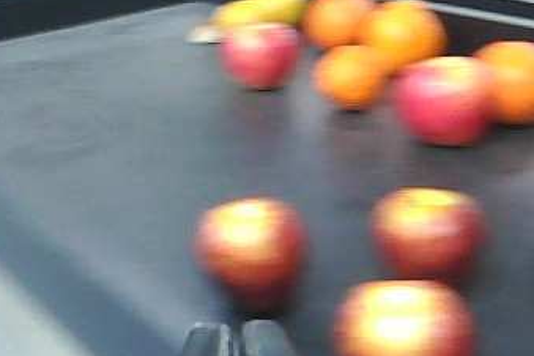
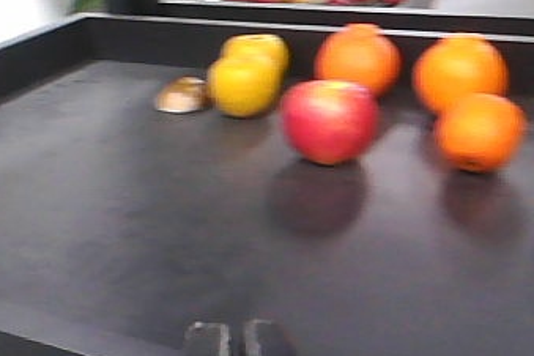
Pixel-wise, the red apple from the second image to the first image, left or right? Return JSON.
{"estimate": "right"}
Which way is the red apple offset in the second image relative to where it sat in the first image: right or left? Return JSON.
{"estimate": "left"}
